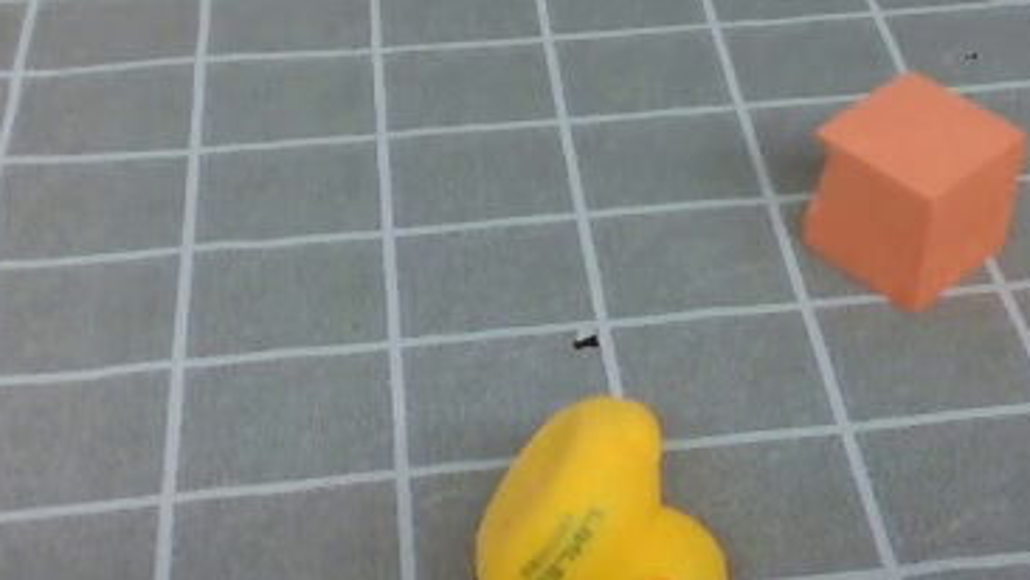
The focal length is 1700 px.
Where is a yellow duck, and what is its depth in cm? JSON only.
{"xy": [578, 539], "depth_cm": 32.2}
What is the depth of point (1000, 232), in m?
0.437
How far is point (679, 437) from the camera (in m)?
0.391
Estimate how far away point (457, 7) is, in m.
0.530
